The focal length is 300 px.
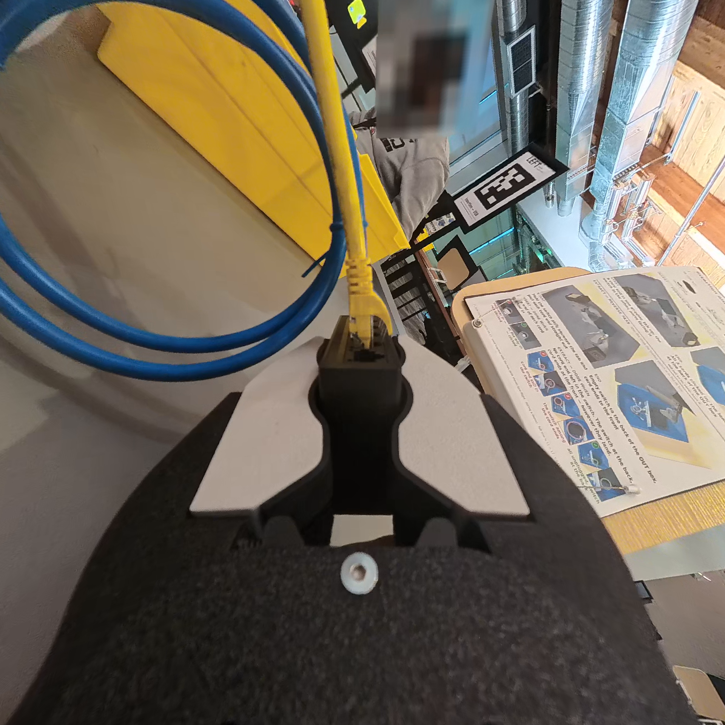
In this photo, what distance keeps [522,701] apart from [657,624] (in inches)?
270.85

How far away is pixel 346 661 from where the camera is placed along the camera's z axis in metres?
0.04

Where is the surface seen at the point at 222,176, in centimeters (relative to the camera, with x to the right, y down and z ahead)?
(-12.2, -16.2, 26.5)

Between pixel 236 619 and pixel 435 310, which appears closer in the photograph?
pixel 236 619

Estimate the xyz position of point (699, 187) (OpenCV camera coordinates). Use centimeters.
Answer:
(359.7, -187.2, 324.6)

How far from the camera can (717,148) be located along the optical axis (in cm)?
287.7

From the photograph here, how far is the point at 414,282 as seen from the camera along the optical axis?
2.84 m

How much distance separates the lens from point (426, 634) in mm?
43

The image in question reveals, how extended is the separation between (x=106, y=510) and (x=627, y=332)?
0.53m

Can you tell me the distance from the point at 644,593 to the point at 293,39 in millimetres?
5384

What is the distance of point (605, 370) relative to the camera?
370 millimetres

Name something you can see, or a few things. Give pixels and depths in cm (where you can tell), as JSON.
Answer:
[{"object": "blue cord", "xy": [157, 345]}, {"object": "black switch", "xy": [359, 376], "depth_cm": 8.7}, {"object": "printed instruction sheet", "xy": [588, 372], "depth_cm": 36.8}, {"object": "grey sweatshirt", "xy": [412, 168], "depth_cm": 111.8}]

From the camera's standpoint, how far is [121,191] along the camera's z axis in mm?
164

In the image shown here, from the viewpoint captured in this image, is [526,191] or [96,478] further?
[526,191]

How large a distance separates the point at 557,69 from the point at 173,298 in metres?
5.95

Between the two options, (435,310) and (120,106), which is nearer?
(120,106)

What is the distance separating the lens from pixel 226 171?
0.852 feet

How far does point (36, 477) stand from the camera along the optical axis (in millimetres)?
91
